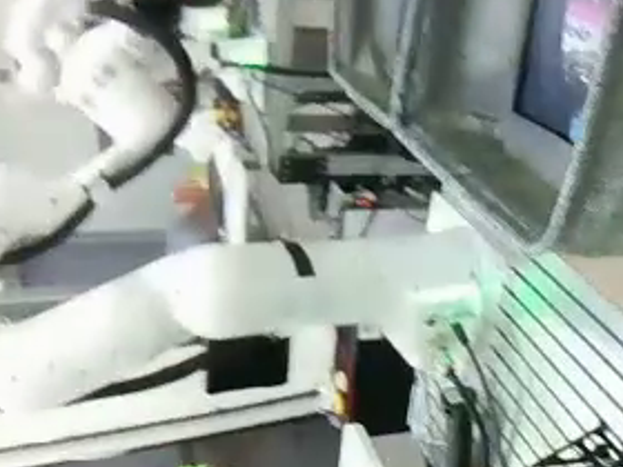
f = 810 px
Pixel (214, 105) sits 290.3cm from the camera.
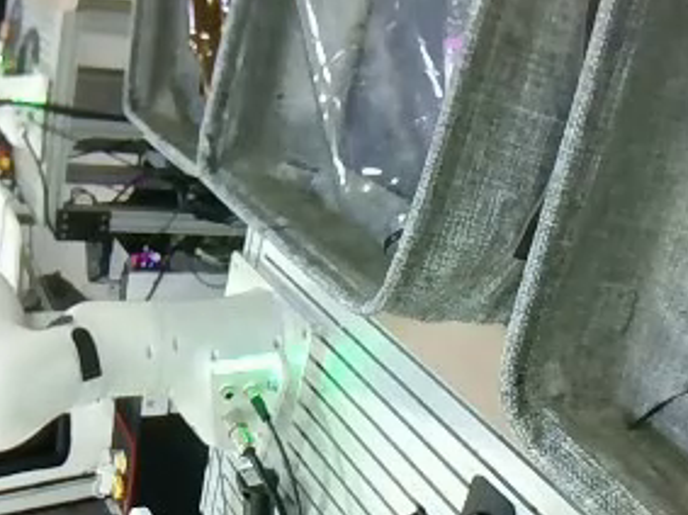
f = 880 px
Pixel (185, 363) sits 97.5cm from the camera.
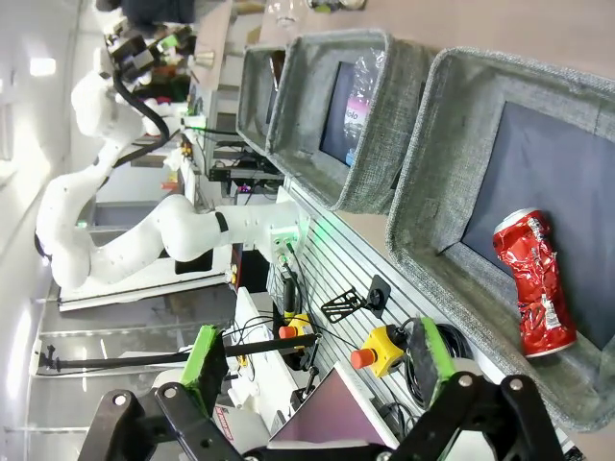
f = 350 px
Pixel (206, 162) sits 233.8cm from the camera.
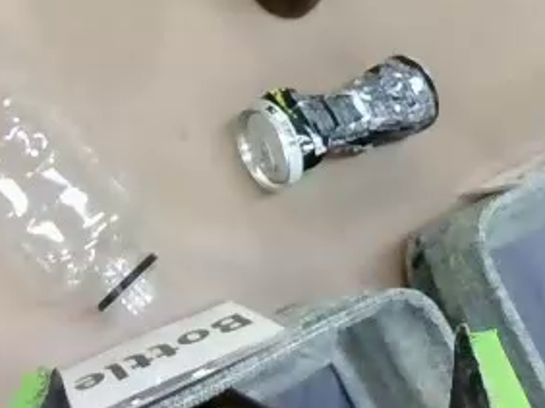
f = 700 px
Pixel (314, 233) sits 45.0cm from the camera.
